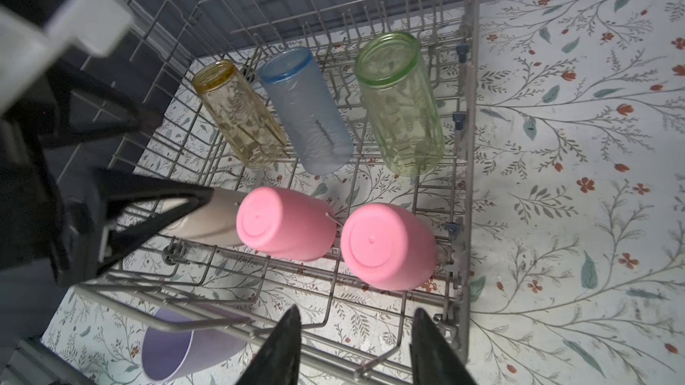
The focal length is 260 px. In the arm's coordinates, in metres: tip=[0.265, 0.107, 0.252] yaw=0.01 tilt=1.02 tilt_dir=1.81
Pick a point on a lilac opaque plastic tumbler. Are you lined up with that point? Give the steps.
Lilac opaque plastic tumbler: at (201, 355)
Where the gripper would land if lowered straight down: (431, 329)
Error right in the picture ≈ -0.244 m
Error up in the picture ≈ -0.026 m
Picture right, in the arm's axes = (cos(yaw), sin(yaw)) = (cos(0.01), sin(0.01)) = (1.000, 0.010)
Picture up, in the arm's axes = (-sin(yaw), cos(yaw)) = (-0.010, 1.000)
Move = error right × picture right + error up × picture up = -0.244 × (1.000, 0.010) + (-0.026) × (-0.010, 1.000) = (-0.244, -0.028) m
New position = tip + move = (0.265, 0.107) + (-0.244, -0.028) = (0.021, 0.079) m
Length of the move = √((-0.244)² + (-0.028)²) = 0.246 m
Lined up (within 0.02 m)? 0.246 ≥ 0.02, so no
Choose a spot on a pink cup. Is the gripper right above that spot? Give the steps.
Pink cup: at (283, 224)
Where the gripper would land if lowered straight down: (431, 329)
Error right in the picture ≈ -0.113 m
Error up in the picture ≈ 0.081 m
Picture right, in the arm's axes = (cos(yaw), sin(yaw)) = (cos(0.01), sin(0.01)) = (1.000, 0.010)
Picture up, in the arm's axes = (-sin(yaw), cos(yaw)) = (-0.010, 1.000)
Move = error right × picture right + error up × picture up = -0.113 × (1.000, 0.010) + 0.081 × (-0.010, 1.000) = (-0.114, 0.080) m
New position = tip + move = (0.265, 0.107) + (-0.114, 0.080) = (0.151, 0.187) m
Length of the move = √((-0.114)² + 0.080²) = 0.139 m
Lined up (within 0.02 m)? 0.139 ≥ 0.02, so no
